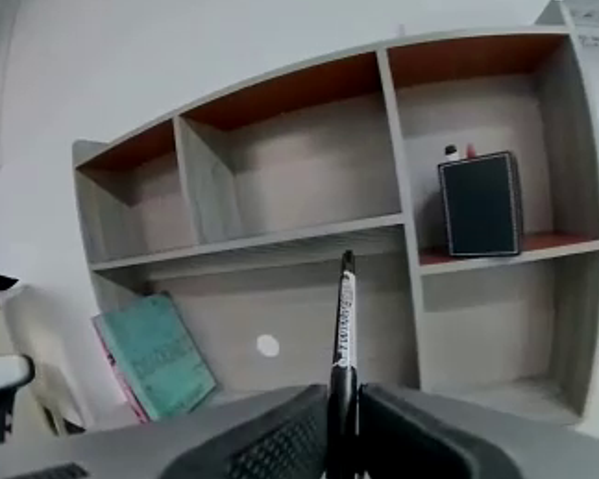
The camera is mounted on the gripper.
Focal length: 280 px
- Which of point [211, 85] and point [476, 78] is at the front, depth-wise?
- point [476, 78]
- Point [494, 108] — depth (centimetres)? Round it.
- 35 cm
- is point [115, 354] nearer to camera compared to point [405, 193]
Reply YES or NO.
- NO
- Check if point [335, 93] is closer to camera than point [574, 196]. Reply YES or NO.
- NO
- Estimate the real-world distance between point [476, 78] and point [335, 93]. Measure in centimetres. Round it.
- 23 cm
- Please give distance of point [574, 196] from point [494, 108]. Measure in centimetres. Round it.
- 18 cm
